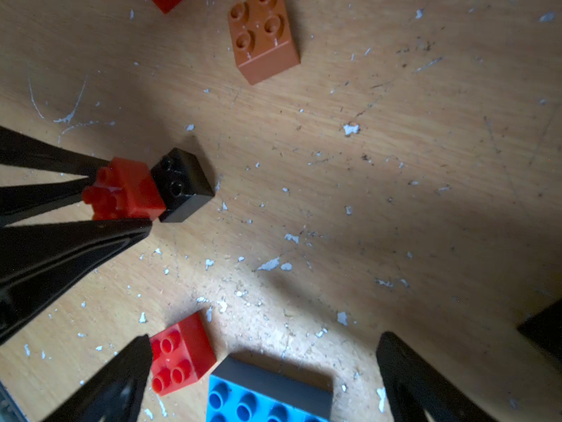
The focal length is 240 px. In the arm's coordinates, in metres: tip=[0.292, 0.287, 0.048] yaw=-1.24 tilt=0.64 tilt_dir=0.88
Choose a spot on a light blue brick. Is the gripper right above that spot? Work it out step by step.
Light blue brick: at (255, 397)
Where the gripper would land: (286, 313)
Gap right in the image ~ -0.012 m
Gap up in the image ~ -0.034 m
Image right, in the arm's axes = (cos(yaw), sin(yaw)) = (cos(-1.24), sin(-1.24)) = (0.325, -0.946)
Image up, in the arm's axes = (-sin(yaw), cos(yaw)) = (0.946, 0.325)
Move = gap right * image right + gap up * image up = -0.012 * (0.325, -0.946) + (-0.034) * (0.946, 0.325) = (-0.036, 0.000) m
Target = tip + move = (0.292, 0.287) + (-0.036, 0.000) = (0.256, 0.287) m
Length of the move = sqrt((-0.036)**2 + 0.000**2) = 0.036 m
Lined up (within 0.02 m)? 0.036 >= 0.02, so no
